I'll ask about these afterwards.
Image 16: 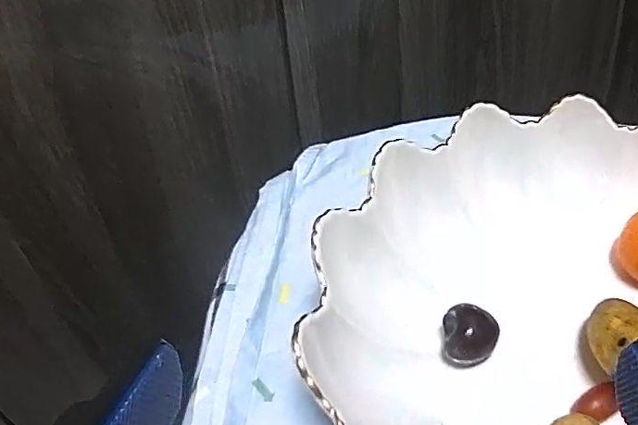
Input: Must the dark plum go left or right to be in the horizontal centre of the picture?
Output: left
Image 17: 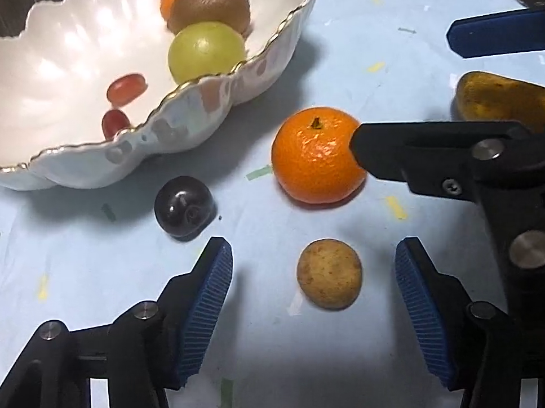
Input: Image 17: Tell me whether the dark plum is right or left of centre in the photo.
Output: left
